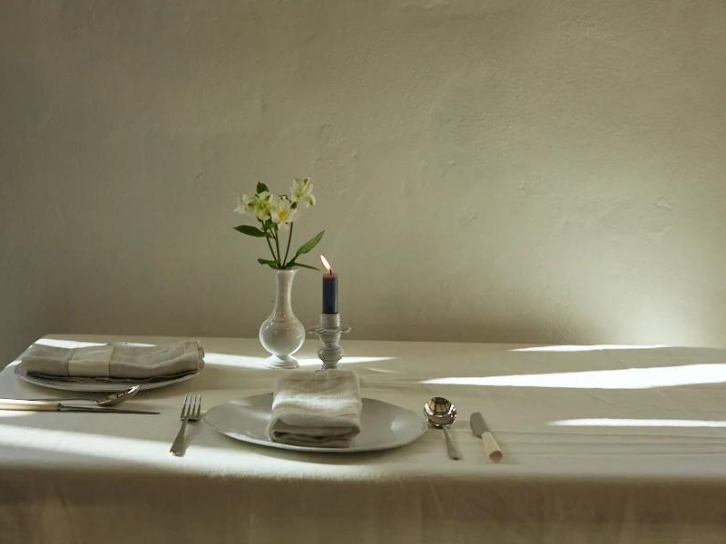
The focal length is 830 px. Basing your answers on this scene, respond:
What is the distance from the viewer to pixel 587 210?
77.7 inches

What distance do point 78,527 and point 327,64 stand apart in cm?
120

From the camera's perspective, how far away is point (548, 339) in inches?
79.2

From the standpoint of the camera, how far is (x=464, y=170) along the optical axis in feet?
6.41

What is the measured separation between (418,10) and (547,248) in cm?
63

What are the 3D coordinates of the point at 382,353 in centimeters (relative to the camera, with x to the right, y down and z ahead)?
(4, 17, 175)

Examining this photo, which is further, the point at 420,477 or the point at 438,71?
the point at 438,71

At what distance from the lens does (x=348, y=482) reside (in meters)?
1.09

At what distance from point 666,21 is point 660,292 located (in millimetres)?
633

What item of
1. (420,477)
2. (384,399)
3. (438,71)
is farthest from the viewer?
(438,71)

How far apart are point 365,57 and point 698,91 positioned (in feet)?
2.56

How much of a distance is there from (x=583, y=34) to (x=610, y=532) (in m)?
1.23

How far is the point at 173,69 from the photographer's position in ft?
6.32

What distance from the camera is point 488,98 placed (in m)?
1.93

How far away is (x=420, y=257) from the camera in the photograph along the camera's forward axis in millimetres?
1986

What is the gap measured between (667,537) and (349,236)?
1.07m

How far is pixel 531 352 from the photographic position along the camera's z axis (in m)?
1.78

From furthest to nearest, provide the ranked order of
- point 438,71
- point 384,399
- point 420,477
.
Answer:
point 438,71
point 384,399
point 420,477

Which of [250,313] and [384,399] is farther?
[250,313]

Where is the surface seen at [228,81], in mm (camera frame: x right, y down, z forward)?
(-312, -442, 1925)

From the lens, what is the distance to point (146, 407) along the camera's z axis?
1353 mm

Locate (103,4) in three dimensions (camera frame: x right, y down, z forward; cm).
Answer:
(-59, -61, 190)

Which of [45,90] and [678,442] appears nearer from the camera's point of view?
[678,442]
